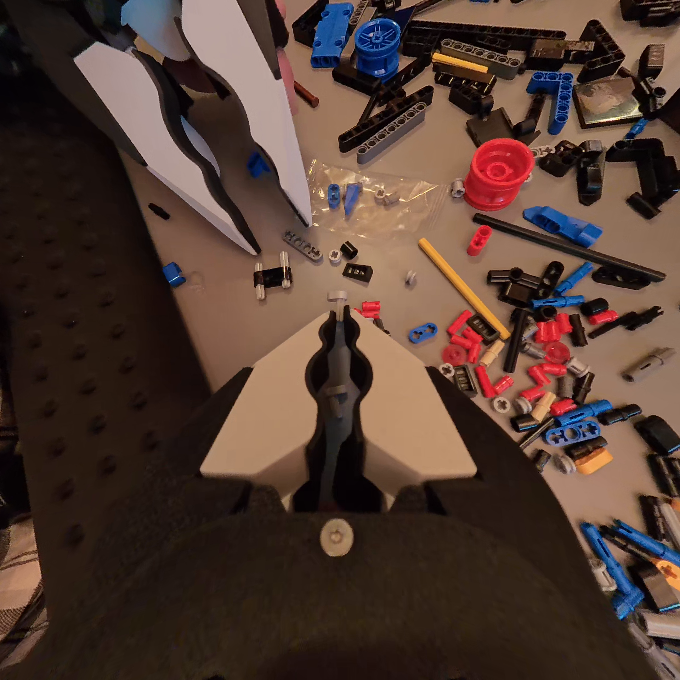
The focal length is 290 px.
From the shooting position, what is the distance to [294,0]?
0.797 feet

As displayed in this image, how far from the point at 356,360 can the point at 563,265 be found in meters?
0.128

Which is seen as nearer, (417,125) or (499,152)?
(499,152)

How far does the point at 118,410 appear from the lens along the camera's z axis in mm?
146

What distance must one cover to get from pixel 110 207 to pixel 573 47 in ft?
1.033

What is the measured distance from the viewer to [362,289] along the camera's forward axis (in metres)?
0.167

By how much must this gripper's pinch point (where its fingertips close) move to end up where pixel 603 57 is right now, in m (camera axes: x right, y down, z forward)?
(0.162, -0.159, 0.024)

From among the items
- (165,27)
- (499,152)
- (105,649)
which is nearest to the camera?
(105,649)

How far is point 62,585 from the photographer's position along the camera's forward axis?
0.127 meters

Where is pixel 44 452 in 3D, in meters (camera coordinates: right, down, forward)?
(-0.150, 0.057, 0.145)

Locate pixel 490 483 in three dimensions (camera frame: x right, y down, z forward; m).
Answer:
(0.033, 0.031, 0.062)

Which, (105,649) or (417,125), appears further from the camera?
(417,125)

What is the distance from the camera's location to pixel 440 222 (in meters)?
0.171

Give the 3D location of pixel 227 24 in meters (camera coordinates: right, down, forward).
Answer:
(-0.046, -0.128, 0.115)

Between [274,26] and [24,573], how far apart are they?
0.303 metres

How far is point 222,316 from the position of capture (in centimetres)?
17.4

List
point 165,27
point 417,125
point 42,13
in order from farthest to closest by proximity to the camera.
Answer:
point 417,125 → point 165,27 → point 42,13

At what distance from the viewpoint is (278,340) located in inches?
6.52

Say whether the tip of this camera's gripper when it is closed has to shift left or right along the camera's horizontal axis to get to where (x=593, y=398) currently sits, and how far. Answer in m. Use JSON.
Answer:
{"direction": "right", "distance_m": 0.120}

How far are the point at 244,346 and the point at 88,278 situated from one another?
0.335 feet

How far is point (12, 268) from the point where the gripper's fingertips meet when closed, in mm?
211

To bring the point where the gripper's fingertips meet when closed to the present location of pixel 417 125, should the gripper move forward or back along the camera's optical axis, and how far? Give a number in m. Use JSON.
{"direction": "forward", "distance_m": 0.039}

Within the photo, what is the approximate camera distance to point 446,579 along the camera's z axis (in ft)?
0.146

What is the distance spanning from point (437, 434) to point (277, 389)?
0.046 metres

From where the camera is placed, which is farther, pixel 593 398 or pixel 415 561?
pixel 593 398

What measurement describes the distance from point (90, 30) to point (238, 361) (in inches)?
6.08

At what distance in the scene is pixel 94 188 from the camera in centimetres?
19.1
